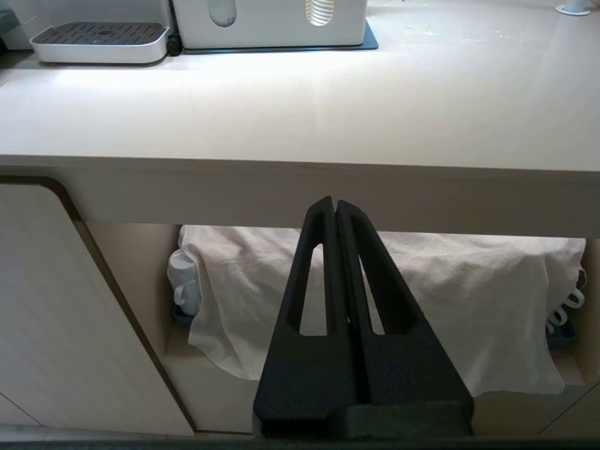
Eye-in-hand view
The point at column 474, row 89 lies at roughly 525 millimetres from the camera.
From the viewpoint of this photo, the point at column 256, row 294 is 763 millimetres away.
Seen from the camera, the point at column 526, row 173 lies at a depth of 407 millimetres.
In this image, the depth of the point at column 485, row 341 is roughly 737 millimetres.
